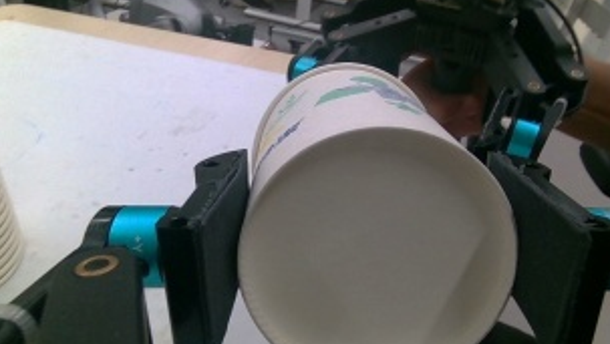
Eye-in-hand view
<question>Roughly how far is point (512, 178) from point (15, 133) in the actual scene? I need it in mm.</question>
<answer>370 mm</answer>
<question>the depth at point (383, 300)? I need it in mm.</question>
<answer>Approximately 85 mm.</answer>
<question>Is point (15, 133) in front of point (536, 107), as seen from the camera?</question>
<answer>no</answer>
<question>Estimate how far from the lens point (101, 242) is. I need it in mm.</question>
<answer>I'd say 81 mm.</answer>
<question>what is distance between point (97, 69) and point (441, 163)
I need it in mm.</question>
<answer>They're about 456 mm apart.</answer>
